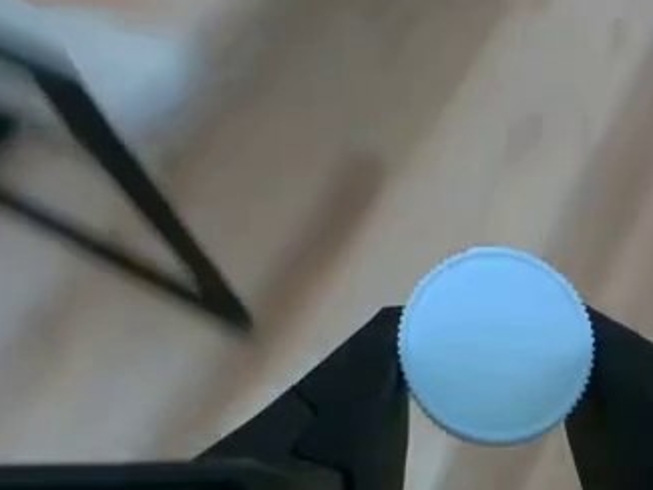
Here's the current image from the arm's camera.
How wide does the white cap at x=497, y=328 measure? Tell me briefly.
roughly 0.025 m
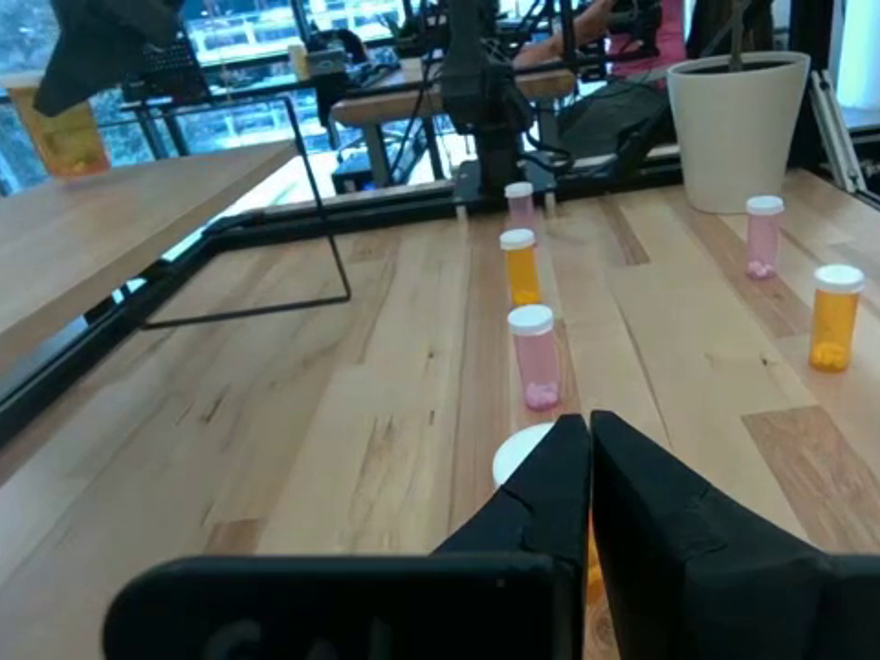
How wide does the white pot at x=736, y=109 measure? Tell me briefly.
roughly 0.112 m
